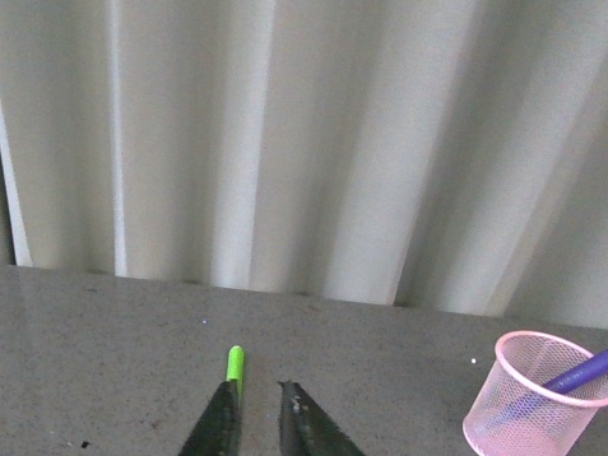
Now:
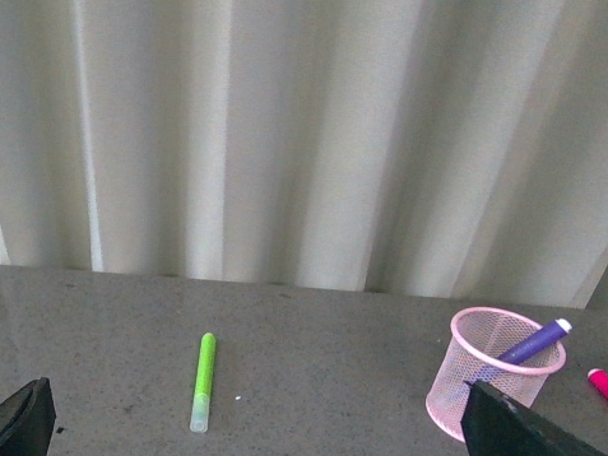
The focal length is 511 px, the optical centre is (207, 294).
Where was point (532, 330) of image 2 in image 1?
[581, 358]
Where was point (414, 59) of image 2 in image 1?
[462, 68]
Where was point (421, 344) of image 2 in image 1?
[455, 363]
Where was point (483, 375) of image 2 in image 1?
[526, 402]
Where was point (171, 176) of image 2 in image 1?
[200, 181]
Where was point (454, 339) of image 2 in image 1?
[498, 363]
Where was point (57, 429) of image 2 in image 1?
[82, 444]
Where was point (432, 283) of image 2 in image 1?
[466, 299]
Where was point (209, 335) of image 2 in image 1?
[237, 348]
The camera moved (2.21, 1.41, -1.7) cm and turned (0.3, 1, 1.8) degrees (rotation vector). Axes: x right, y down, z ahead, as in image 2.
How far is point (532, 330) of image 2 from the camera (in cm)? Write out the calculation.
Same point in image 1: (581, 358)
Lens distortion: small
Without the rotation = (581, 358) rotated by (-0.3, -1, -1.8) degrees = (570, 348)
Parallax in x = 570 - 532 = 38 px
Pixels from centre = 570 - 207 = 363 px
Depth = (focal length × move right - pixels from centre × move ahead) / parallax = (511 × 2.21 - 363 × (-1.7)) / 38 = (1129.31 - (-617.1)) / 38 = 1746.41 / 38 = 46.0 cm
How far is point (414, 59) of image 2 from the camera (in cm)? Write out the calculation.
Same point in image 1: (462, 68)
Lens distortion: small
Without the rotation = (462, 68) rotated by (-0.3, -1, -1.8) degrees = (443, 65)
Parallax in x = 443 - 414 = 29 px
Pixels from centre = 443 - 207 = 236 px
Depth = (focal length × move right - pixels from centre × move ahead) / parallax = (511 × 2.21 - 236 × (-1.7)) / 29 = (1129.31 - (-401.2)) / 29 = 1530.51 / 29 = 52.8 cm
